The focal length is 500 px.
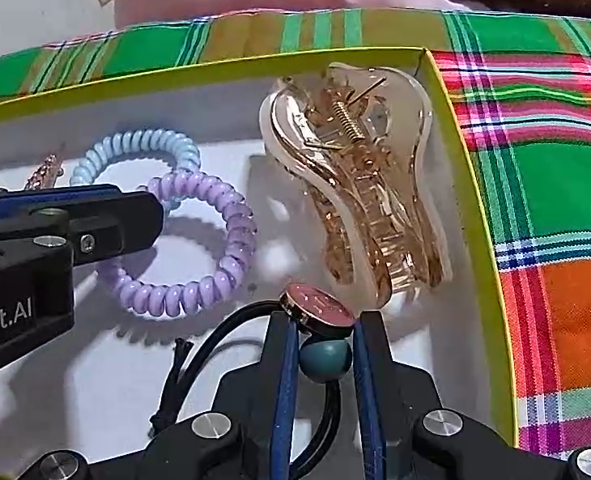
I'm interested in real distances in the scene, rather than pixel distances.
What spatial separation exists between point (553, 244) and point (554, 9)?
0.784 ft

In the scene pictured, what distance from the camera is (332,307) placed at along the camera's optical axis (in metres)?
0.132

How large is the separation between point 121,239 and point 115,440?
0.194 feet

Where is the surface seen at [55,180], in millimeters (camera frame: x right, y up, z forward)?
(-106, 24, 201)

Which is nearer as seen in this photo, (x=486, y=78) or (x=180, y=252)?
(x=180, y=252)

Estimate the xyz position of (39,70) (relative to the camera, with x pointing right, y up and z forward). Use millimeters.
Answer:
(-164, 104, 272)

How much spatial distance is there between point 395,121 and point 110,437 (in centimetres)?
12.1

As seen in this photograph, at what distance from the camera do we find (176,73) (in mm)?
185

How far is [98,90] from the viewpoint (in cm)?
19.1

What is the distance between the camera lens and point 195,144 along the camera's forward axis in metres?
0.201

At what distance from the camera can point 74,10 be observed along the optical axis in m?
0.964

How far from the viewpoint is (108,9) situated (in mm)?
1046

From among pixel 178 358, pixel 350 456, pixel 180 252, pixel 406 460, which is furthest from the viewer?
pixel 180 252

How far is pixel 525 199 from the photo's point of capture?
0.159 metres

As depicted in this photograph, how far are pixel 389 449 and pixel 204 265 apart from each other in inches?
3.99

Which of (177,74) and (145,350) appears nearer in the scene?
(145,350)

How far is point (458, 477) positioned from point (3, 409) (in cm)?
14.4

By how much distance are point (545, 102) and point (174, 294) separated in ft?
0.535

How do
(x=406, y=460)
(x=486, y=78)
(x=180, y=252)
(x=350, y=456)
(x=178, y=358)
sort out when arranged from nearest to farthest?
(x=406, y=460), (x=350, y=456), (x=178, y=358), (x=180, y=252), (x=486, y=78)

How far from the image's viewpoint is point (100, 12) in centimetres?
102.9

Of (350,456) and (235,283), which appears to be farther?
(235,283)

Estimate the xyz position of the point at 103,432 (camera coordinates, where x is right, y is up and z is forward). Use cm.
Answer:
(-5.7, -5.8, 13.3)

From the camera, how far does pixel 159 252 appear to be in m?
0.169
